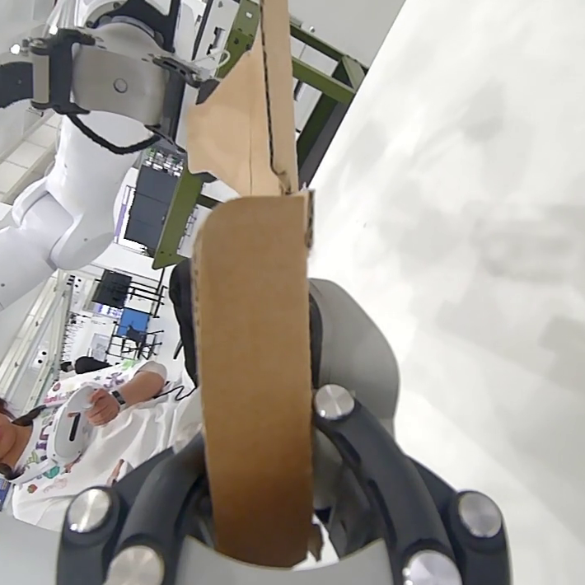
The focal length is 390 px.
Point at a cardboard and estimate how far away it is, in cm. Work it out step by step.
Pixel: (251, 249)
Edge pixels: (195, 242), (308, 237)
Apparent size = √((308 - 195)² + (242 - 237)²) = 113 px
Real size ≈ 2.1 cm
Distance from the camera = focal length · real size / apparent size = 390 · 2.1 / 113 = 7.2 cm
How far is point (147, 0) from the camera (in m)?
0.277
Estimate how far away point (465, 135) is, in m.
0.306
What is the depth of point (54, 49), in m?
0.212
